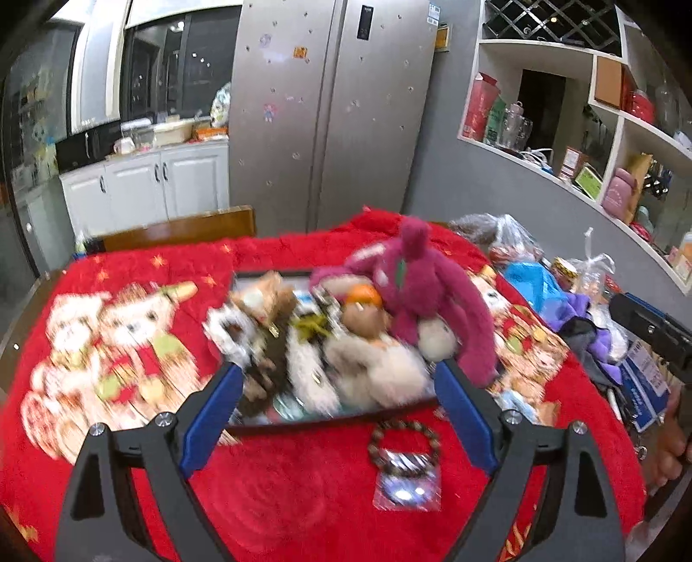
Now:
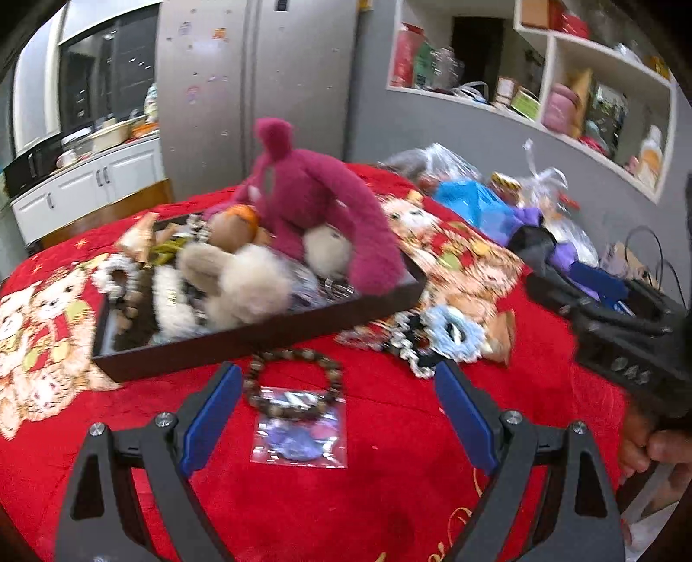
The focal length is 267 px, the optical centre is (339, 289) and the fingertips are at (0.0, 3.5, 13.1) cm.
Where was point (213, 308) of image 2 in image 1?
[350, 388]
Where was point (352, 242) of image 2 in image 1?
[458, 337]
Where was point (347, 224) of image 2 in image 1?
[459, 322]
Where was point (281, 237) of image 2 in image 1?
[401, 323]
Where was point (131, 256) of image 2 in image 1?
[249, 314]
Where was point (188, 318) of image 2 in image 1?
[334, 400]
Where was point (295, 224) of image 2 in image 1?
[415, 315]
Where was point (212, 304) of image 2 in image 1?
[348, 384]
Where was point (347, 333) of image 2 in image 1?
[443, 409]
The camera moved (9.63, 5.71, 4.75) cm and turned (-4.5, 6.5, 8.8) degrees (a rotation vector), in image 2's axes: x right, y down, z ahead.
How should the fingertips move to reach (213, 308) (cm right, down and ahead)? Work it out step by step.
In image 1: (350, 388)
Lens distortion: too large to triangulate
Depth by eye ≈ 19.8 cm
Right of the camera ≈ -10.1 cm
Down from the camera ≈ 1.5 cm
Offset = (right, down, depth) - fingertips = (-10.1, 1.5, 19.8) - (0.0, 3.5, 13.1) = (-10.1, -2.0, 6.7) cm
Is that point where the fingertips would close? no
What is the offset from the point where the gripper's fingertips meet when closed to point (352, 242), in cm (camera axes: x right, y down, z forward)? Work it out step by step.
In image 1: (458, 337)
Lens distortion: too large to triangulate
Depth by eye ≈ 25.1 cm
Right of the camera = (x - centre x) × depth / focal length = (352 - 339) × 25.1 / 267 = 1.2 cm
Down from the camera = (y - centre y) × depth / focal length = (242 - 289) × 25.1 / 267 = -4.4 cm
Offset = (right, down, depth) - fingertips = (1.2, -4.4, 25.1) - (0.0, 3.5, 13.1) = (1.2, -7.9, 12.0) cm
Is that point where the fingertips would close? no
